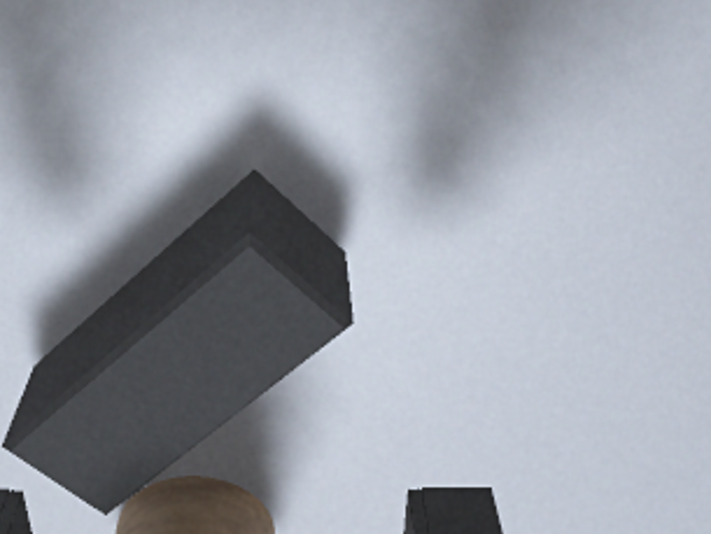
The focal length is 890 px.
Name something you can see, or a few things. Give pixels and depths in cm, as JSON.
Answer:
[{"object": "block", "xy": [182, 346], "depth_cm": 13.3}]

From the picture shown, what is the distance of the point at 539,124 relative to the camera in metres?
0.143

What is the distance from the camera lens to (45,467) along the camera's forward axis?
14.3cm

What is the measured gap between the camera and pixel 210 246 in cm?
13.2

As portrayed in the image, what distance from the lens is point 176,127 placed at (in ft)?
0.455

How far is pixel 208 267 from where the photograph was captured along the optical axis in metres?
0.127

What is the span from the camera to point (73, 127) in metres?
0.137

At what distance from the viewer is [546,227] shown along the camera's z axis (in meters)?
0.153

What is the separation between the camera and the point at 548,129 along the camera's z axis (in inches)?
5.64

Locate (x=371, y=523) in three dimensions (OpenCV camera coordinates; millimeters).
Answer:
(3, 53, 188)

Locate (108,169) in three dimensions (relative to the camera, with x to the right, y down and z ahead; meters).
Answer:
(-0.040, -0.016, 0.142)
